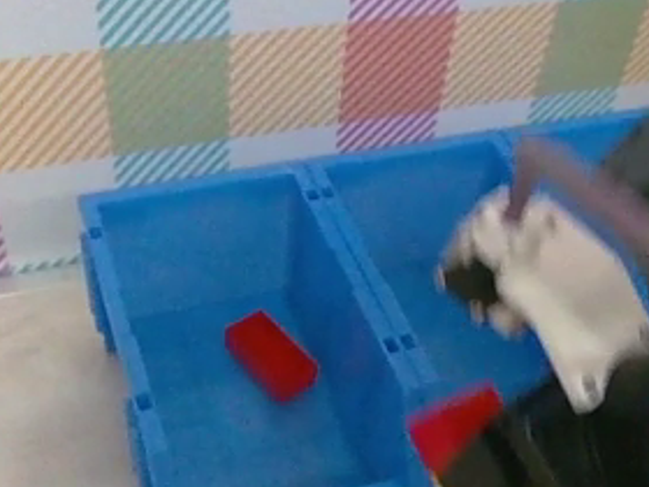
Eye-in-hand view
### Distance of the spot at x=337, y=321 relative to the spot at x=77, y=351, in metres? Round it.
Close to 0.19 metres.

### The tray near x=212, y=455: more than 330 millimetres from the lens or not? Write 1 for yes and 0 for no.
1

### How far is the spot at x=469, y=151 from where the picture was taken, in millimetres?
664 millimetres.

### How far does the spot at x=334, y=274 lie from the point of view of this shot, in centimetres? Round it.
Depth: 57 centimetres.

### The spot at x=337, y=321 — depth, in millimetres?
580 millimetres, roughly.

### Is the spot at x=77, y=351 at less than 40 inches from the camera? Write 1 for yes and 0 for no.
1

